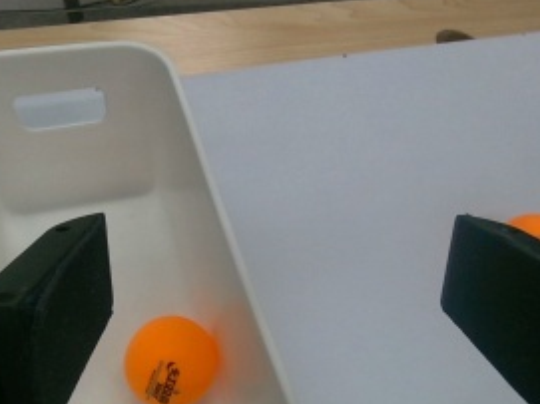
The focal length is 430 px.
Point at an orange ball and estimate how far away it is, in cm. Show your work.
Pixel: (172, 351)
Opposite edges: (137, 396), (202, 331)
Span in the image = √((202 − 137)² + (396 − 331)²) = 92 px
True span ≈ 3.7 cm
Distance = focal length × true span / span in the image = 430 × 3.7 / 92 = 17.3 cm
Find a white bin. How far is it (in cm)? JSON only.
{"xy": [54, 140], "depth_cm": 21.4}
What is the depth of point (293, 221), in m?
0.269
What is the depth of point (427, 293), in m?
0.254
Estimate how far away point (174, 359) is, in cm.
18.0
